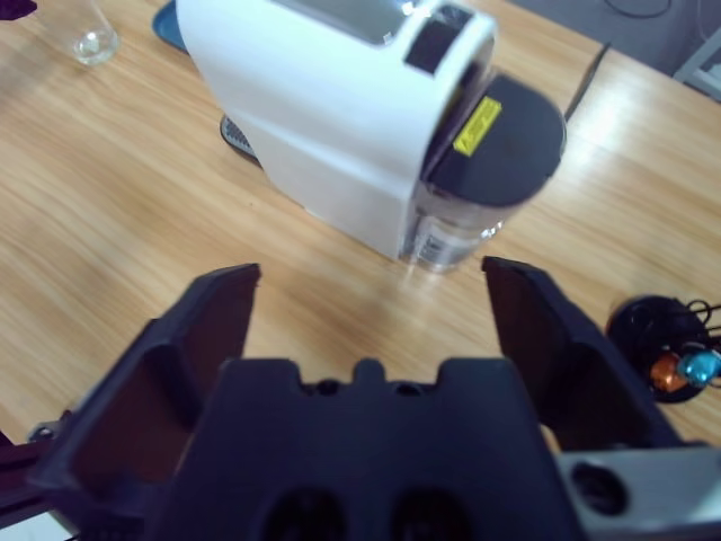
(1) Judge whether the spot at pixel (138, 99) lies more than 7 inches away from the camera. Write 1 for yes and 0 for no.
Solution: 1
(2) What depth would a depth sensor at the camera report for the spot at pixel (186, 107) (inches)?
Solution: 16.9
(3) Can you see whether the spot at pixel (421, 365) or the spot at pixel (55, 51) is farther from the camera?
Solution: spot at pixel (55, 51)
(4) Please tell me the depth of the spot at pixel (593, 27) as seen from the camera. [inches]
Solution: 56.5
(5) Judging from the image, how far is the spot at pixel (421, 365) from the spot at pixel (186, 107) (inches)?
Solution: 17.1
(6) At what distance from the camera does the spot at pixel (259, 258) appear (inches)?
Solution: 14.8
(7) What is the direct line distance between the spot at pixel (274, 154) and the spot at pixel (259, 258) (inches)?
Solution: 4.6
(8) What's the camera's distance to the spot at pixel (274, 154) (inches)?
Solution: 12.2
